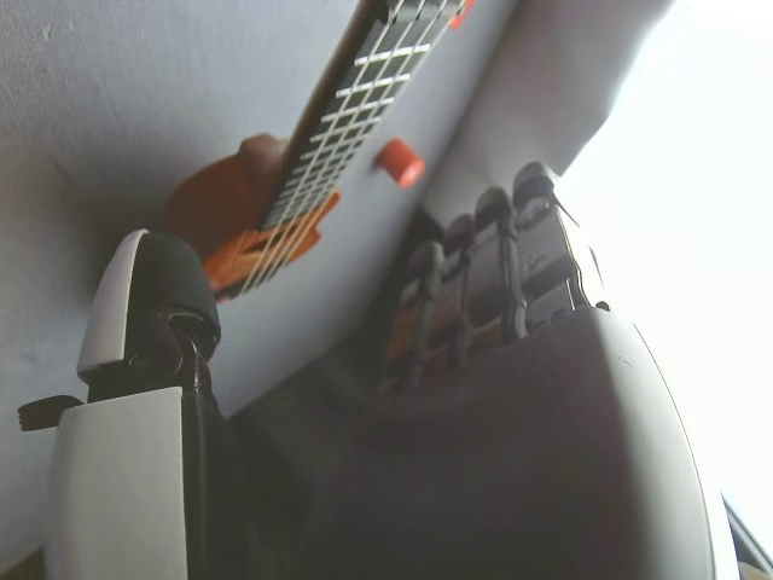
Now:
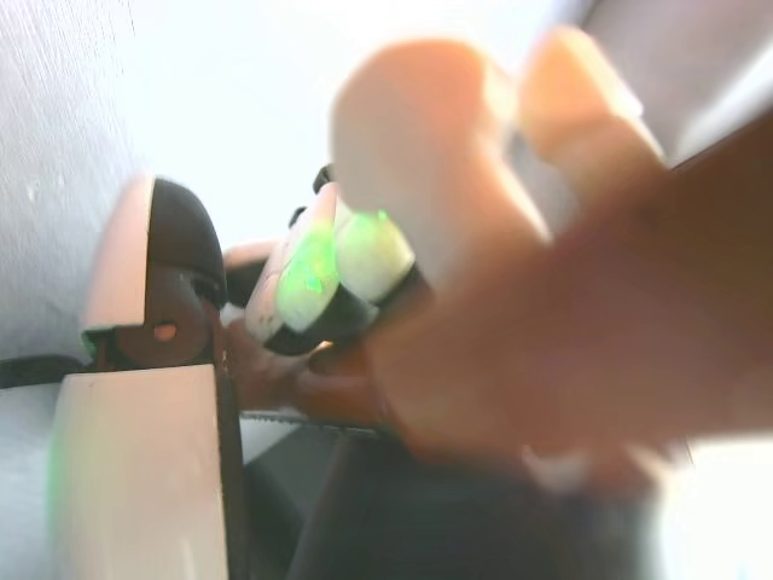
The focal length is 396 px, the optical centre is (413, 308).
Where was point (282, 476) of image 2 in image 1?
[275, 421]
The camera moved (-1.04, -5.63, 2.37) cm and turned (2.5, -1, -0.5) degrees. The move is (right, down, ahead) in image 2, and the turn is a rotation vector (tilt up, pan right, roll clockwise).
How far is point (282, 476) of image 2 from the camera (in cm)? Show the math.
Same point in image 1: (275, 421)
Lens distortion: small
Without the rotation = (275, 421) rotated by (-2.5, 1, 0.5) degrees = (280, 438)
Disparity in y = 438 - 476 = -38 px
Pixels from centre = 438 - 308 = 130 px
Depth = (focal length × move down - pixels from centre × move ahead) / disparity = (396 × (-5.63) - 130 × 2.37) / (-38) = (-2229.48 - 308.1) / (-38) = -2537.58 / (-38) = 66.8 cm
